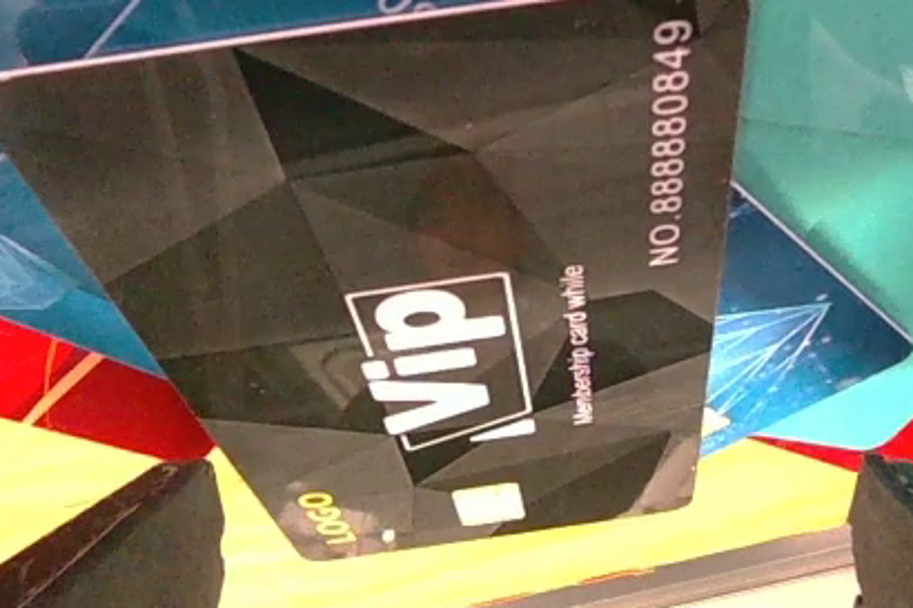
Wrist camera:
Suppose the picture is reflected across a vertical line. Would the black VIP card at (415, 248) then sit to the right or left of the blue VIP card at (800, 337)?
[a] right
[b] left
a
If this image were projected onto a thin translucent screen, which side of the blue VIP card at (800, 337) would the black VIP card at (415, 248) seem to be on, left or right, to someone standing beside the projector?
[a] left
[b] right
a
